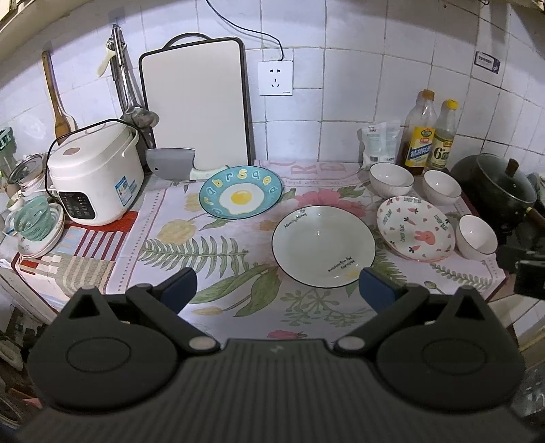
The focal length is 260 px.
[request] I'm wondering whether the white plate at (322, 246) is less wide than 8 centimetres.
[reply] no
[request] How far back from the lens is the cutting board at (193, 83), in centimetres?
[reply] 54.2 centimetres or so.
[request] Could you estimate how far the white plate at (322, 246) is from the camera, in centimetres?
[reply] About 49.5 centimetres from the camera.
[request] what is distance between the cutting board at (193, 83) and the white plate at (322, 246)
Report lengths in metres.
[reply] The distance is about 0.479 metres.
